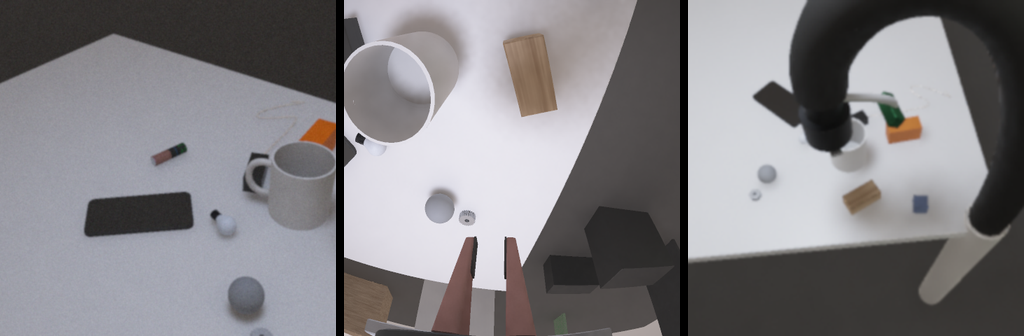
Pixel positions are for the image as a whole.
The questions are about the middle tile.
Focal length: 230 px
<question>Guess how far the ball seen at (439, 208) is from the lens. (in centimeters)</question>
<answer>Roughly 29.8 centimeters from the viewpoint.</answer>
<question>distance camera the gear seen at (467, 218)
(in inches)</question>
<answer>That's 13.6 inches.</answer>
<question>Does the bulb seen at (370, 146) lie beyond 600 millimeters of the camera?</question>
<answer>nope</answer>
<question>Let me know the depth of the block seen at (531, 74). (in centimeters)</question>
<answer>I'd estimate 20.1 centimeters.</answer>
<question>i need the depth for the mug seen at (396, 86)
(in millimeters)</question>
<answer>Approximately 231 millimeters.</answer>
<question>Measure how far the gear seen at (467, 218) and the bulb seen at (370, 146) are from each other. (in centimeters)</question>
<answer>Looks like 17.6 centimeters.</answer>
